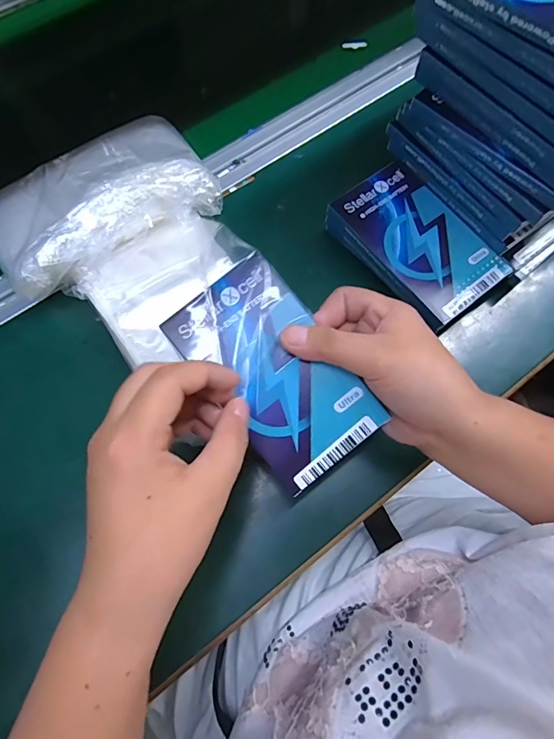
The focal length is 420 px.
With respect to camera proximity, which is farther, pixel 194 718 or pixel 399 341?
pixel 194 718

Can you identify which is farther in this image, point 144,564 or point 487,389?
point 487,389

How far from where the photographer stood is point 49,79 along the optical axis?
0.726 meters

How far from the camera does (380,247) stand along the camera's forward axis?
33.0 cm

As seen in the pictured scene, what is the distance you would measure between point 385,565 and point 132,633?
0.629ft

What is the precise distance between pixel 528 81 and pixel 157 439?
284 mm

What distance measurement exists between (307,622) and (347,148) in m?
0.400

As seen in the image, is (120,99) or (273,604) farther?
(120,99)

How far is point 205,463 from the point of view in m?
0.208

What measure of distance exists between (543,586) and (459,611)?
4.2 cm

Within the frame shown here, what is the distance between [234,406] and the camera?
0.235 m

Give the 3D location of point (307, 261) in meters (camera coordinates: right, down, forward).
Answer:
(0.026, -0.094, 0.366)

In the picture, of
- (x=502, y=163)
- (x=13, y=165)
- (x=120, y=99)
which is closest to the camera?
(x=502, y=163)

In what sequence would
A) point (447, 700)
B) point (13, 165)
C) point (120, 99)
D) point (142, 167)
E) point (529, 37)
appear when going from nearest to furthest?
point (447, 700) < point (529, 37) < point (142, 167) < point (13, 165) < point (120, 99)

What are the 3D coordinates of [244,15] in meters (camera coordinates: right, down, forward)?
(-0.055, -0.601, 0.715)

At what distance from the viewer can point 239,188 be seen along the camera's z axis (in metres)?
0.400

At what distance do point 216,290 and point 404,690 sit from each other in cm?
23.1

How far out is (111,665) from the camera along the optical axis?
0.181m

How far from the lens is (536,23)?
0.218m

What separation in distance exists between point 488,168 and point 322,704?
0.343m

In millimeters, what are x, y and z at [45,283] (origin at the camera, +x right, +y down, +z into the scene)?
(-173, -64, 315)

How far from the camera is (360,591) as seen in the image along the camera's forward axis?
0.993 feet

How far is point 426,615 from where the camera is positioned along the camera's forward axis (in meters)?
0.223
